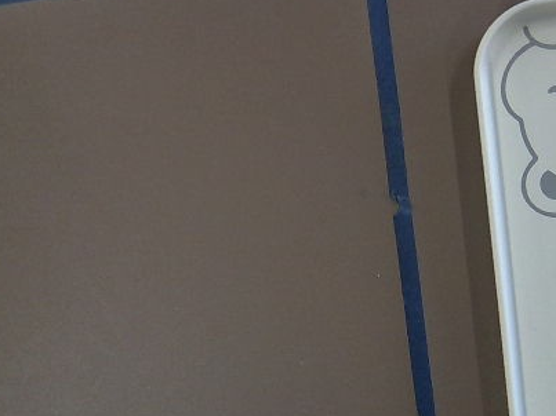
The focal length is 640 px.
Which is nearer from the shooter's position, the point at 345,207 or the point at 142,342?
the point at 345,207

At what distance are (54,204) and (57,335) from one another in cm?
7.4

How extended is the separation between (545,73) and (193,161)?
0.613ft

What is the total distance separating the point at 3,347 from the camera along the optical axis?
0.371m

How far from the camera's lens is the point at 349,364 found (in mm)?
352

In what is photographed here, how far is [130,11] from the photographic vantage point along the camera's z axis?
33.3 centimetres

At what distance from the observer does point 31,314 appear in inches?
14.42

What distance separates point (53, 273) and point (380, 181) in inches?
7.29

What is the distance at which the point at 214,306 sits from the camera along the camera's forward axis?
0.355 m

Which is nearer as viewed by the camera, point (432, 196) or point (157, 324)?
point (432, 196)

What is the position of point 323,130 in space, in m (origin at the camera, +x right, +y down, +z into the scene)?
(0.024, -0.041, 0.333)

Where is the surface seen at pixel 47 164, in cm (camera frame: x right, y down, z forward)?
(-12.3, -2.4, 35.1)

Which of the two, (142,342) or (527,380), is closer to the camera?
(527,380)

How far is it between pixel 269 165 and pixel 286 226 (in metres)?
0.034

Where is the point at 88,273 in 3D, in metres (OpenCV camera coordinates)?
(-0.103, 0.036, 0.359)

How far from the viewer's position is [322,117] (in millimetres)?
332

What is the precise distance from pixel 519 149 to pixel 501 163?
1.2 cm

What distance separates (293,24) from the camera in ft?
1.069

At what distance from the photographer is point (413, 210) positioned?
33.5 centimetres

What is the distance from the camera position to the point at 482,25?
0.316 m

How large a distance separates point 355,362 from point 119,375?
131 millimetres
